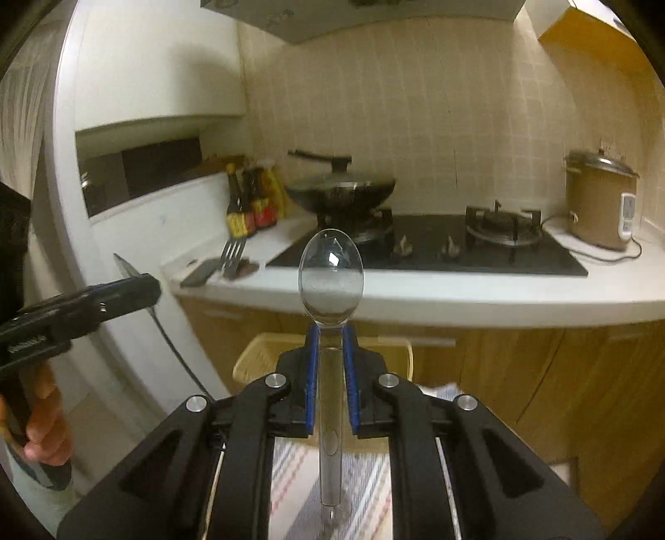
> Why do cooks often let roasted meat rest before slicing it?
Resting helps the meat keep more of its juices when it is cut.
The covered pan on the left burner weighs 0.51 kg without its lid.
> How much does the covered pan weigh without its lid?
0.51 kg
> The tan slotted basket at (258, 357) — depth (centimetres)?
29.2 cm
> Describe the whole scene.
This is a kitchen with a white counter, wooden cabinets below it and a tiled wall behind. A covered pan sits on the left burner of the stove, with bottles to its left and an electric cooker at the far right. In front, a black gripper holds a clear spoon upright, and a hand is partly visible at the left edge.
> Which of the two, point (167, 381) or point (272, 131), is further from the camera?
Point (272, 131)
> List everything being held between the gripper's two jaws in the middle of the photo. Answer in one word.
Spoon
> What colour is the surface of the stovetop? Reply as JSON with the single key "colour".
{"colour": "black"}
> Out of point (199, 411) and point (236, 87), which one is the farther away?
Point (236, 87)
